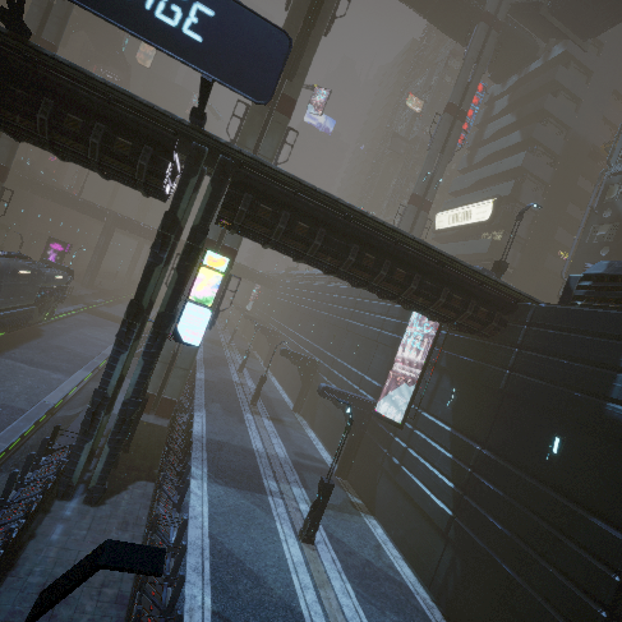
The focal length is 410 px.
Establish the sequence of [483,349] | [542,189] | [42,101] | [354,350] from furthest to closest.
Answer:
[542,189] → [354,350] → [483,349] → [42,101]

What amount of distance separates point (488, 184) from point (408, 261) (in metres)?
36.3

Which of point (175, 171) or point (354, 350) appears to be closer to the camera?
point (175, 171)

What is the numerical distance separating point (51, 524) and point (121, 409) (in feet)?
11.7

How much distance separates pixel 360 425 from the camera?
77.9 feet

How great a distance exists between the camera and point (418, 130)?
66.7 metres

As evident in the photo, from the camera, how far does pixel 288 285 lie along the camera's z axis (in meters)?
60.4

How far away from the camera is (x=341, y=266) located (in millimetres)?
14683

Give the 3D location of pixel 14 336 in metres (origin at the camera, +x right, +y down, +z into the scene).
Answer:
(-21.81, 1.93, 31.30)

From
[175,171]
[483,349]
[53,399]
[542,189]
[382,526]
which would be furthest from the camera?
[542,189]

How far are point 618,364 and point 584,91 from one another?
4084 cm

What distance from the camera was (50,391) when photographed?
940 inches

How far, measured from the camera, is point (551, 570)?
443 inches

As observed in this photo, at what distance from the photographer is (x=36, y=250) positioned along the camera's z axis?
76530mm

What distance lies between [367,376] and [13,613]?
68.7 ft

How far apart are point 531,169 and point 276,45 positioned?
3667 centimetres

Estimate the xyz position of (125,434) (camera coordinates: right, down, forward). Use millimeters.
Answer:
(-5982, 4040, 13486)

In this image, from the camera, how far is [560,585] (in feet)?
35.6

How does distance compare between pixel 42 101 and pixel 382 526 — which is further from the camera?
pixel 382 526

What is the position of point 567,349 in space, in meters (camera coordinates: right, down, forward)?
(8.73, 1.31, 13.41)

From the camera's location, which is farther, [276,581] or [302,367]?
[302,367]

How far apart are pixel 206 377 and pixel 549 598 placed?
97.4ft

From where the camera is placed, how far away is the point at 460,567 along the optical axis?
14.4 meters
